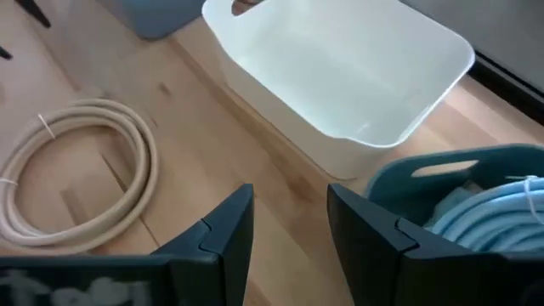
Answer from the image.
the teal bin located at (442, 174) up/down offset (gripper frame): 3.0 cm down
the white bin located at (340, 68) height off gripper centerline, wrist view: 3.4 cm up
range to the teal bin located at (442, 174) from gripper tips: 14.6 cm
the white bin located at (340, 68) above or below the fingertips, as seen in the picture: above
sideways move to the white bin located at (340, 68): 6.7 cm right
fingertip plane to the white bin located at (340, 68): 22.4 cm
